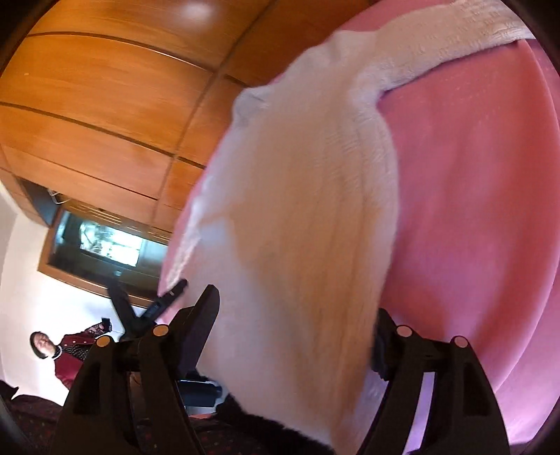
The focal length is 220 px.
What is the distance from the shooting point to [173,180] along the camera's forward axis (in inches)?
33.03

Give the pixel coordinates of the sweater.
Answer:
[298, 217]

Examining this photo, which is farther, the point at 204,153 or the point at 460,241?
the point at 204,153

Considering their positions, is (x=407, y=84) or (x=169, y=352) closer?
(x=169, y=352)

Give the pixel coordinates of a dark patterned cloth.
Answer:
(35, 420)

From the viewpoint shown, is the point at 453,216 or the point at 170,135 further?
the point at 170,135

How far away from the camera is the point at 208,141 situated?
26.33 inches

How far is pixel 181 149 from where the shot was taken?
69.5 cm

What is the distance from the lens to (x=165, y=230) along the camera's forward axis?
48.33 inches

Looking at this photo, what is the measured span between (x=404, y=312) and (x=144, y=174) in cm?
100.9

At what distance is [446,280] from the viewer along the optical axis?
8.0 centimetres

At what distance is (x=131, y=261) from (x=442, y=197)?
3.963 m

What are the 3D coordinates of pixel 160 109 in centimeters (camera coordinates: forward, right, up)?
(52.7, -38.8, 40.7)

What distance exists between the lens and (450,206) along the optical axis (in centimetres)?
8.6

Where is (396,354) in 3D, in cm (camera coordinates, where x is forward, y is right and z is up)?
(7.1, 4.8, -4.9)

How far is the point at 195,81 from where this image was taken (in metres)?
0.463

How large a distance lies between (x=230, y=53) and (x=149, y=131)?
41.6cm

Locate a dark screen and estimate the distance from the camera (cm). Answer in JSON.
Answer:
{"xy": [105, 245], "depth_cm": 270.5}

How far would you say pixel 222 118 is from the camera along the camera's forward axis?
59.2 cm

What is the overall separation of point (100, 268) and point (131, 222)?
2672 millimetres
